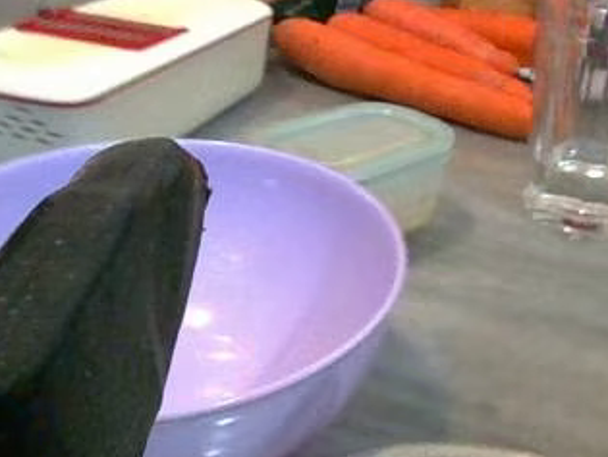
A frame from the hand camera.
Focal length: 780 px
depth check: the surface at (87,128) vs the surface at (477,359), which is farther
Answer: The surface at (87,128).
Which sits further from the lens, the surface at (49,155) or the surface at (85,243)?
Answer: The surface at (49,155).
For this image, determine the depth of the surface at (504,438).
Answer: About 242 mm.
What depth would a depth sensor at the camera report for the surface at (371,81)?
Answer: About 496 mm.
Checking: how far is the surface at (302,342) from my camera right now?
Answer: About 244 mm.
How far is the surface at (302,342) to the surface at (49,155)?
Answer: About 103 mm.
